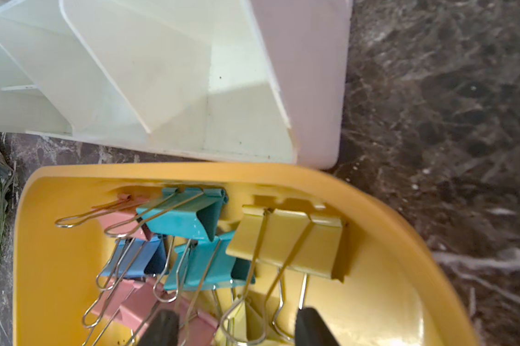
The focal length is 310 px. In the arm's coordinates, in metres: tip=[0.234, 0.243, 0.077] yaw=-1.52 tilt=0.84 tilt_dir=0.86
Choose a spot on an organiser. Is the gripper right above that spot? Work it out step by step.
Organiser: pixel (171, 40)
Spot straight below the gripper: (318, 277)
Gap right in the picture ≈ -0.062 m
Gap up in the picture ≈ 0.110 m
Picture right, in the arm's axes = (cos(yaw), sin(yaw)) = (cos(-1.52), sin(-1.52)) = (0.051, -0.999)
Picture up, in the arm's axes = (-sin(yaw), cos(yaw)) = (0.999, 0.051)
Move = gap right · picture right + gap up · picture up = -0.062 · (0.051, -0.999) + 0.110 · (0.999, 0.051) = (0.107, 0.068) m
New position = tip + move = (0.234, 0.243) + (0.107, 0.068) = (0.341, 0.311) m
Distance to move = √(0.107² + 0.068²) = 0.127 m
Lined up (within 0.02 m)? 0.127 ≥ 0.02, so no
